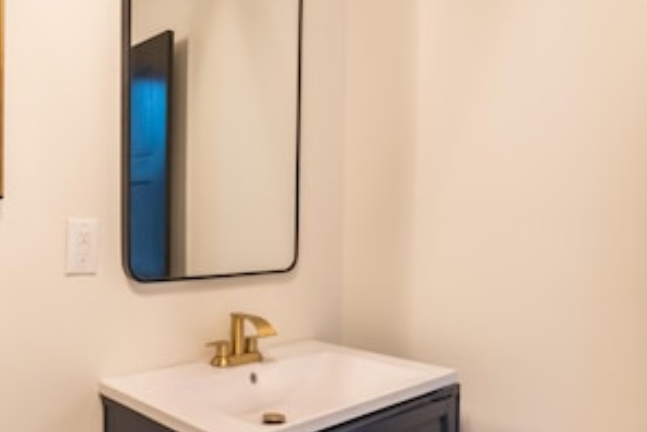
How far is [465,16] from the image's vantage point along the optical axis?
1.70 meters

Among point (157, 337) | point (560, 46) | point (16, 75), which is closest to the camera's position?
point (16, 75)

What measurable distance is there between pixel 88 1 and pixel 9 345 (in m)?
0.78

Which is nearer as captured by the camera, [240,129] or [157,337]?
[157,337]

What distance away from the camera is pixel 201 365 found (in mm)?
1377

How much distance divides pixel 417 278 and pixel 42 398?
3.66ft

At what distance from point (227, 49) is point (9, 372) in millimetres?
1001

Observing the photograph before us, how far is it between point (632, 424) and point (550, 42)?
907 millimetres

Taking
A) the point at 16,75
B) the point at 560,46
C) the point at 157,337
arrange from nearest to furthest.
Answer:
the point at 16,75 → the point at 157,337 → the point at 560,46

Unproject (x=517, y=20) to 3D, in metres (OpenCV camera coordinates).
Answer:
(0.45, -0.49, 1.62)

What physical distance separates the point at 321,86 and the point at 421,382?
949mm

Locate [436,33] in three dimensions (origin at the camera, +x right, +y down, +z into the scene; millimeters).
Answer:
(284, -509, 1746)

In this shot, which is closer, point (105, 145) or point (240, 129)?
point (105, 145)

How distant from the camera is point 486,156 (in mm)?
1664

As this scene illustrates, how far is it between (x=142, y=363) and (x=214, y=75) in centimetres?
78

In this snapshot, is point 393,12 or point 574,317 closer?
point 574,317

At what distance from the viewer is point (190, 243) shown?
4.59ft

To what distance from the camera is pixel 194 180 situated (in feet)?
4.69

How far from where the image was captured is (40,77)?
1092mm

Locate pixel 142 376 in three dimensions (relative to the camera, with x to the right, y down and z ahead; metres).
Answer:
(-0.43, 0.38, 1.25)

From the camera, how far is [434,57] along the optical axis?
1748 millimetres

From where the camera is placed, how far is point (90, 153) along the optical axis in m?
1.19

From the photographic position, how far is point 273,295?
1.65 meters
